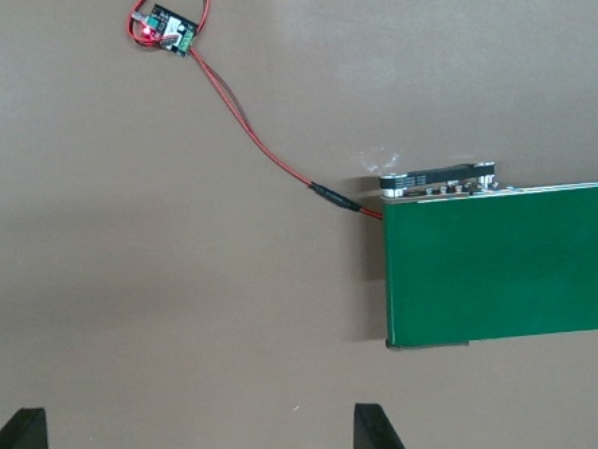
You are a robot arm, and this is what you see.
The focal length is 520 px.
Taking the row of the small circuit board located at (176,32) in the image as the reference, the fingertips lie below it.
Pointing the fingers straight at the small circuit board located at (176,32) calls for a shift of 51 mm left and 219 mm up.
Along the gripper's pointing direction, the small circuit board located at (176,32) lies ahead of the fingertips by 380 mm.
